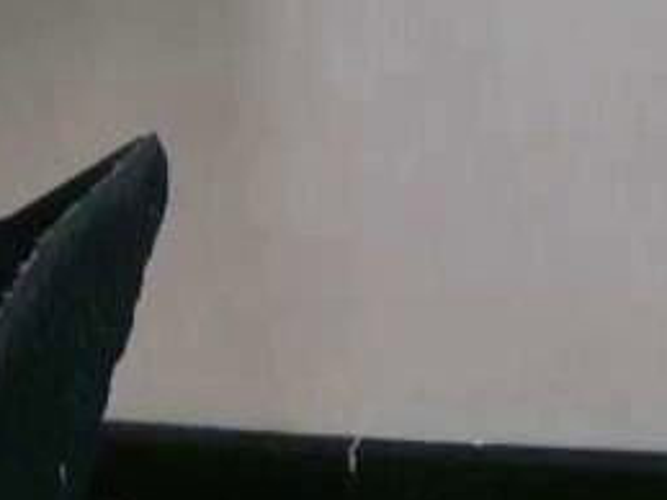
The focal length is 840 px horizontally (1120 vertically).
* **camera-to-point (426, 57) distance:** 423 millimetres
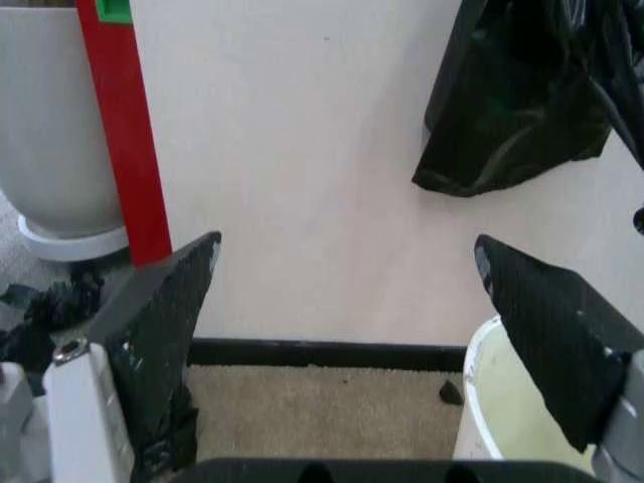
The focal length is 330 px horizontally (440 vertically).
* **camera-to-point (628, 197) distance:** 561 millimetres
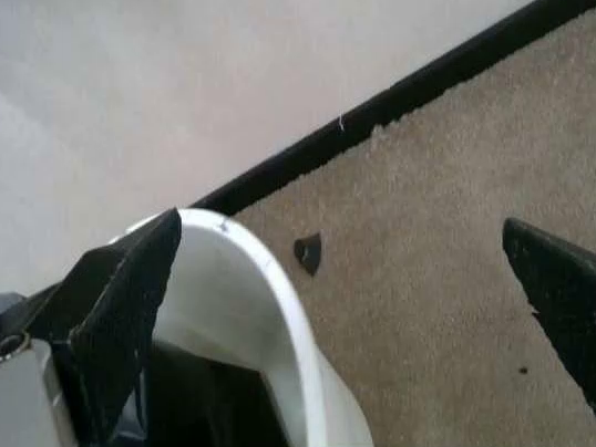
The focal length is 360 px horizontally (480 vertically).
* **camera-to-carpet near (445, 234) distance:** 460 millimetres
